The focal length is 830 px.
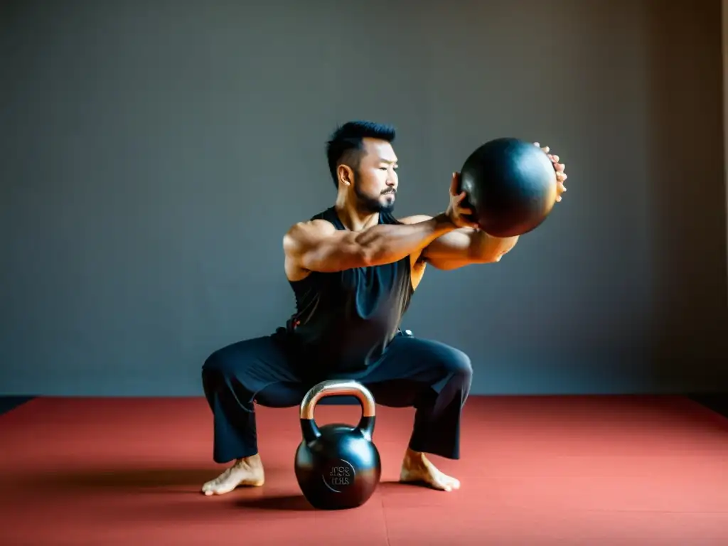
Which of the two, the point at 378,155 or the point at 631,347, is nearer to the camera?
the point at 378,155

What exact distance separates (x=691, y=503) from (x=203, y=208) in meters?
3.03

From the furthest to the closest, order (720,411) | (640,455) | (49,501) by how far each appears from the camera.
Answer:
(720,411) > (640,455) > (49,501)

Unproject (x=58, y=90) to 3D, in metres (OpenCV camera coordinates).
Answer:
(-1.71, -1.02, 4.66)

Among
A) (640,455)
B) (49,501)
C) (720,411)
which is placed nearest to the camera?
(49,501)

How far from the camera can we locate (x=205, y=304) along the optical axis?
4.68 m

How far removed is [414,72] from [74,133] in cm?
193

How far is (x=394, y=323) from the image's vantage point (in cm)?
273

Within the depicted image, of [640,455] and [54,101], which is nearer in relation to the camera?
[640,455]

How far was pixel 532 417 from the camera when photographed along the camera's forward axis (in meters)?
4.01

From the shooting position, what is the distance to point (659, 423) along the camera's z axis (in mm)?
3840

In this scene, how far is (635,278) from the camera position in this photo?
4.62m

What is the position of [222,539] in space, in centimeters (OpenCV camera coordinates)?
(-39, 73, 229)

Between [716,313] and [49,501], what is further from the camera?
[716,313]

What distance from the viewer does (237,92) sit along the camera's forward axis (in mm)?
4660

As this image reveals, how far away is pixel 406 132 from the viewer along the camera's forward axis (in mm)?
4641

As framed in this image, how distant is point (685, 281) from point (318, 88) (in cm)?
230

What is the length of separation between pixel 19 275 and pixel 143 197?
2.73 feet

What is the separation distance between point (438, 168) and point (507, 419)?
4.80 feet

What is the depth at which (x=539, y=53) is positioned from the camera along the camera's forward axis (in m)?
4.62

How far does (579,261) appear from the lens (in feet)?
15.2

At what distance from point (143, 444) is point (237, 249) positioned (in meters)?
1.46

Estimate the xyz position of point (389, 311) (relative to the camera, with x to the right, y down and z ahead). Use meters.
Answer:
(0.08, 0.13, 2.69)
